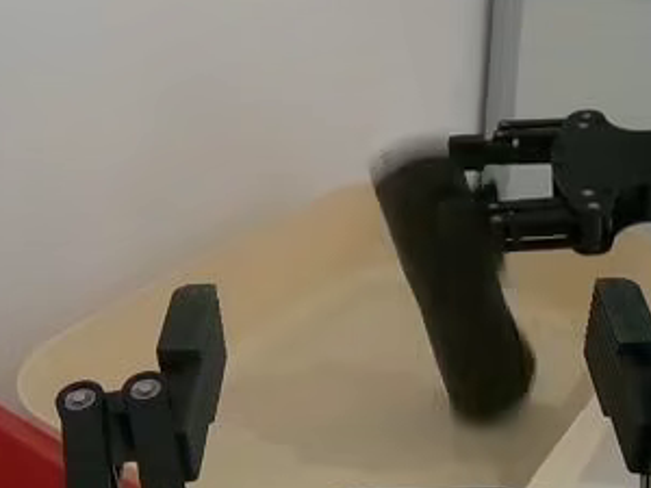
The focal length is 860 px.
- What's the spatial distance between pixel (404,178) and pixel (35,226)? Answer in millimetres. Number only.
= 208
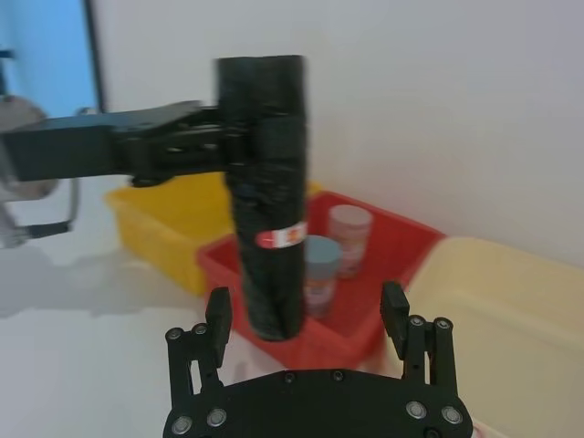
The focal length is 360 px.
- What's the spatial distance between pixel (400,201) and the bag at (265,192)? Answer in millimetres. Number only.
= 381
